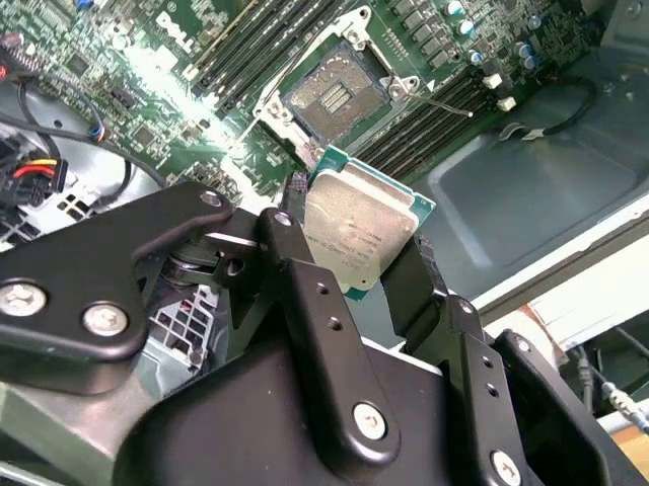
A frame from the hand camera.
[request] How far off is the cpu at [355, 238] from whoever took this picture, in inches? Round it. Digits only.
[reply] 6
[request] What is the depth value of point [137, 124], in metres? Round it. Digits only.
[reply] 0.29
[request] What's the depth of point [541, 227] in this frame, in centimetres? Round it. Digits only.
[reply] 21
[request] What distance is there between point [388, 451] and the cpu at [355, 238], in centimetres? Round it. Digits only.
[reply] 10
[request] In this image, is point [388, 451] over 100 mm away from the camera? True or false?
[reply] False.
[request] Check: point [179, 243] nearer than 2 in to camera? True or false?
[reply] False.
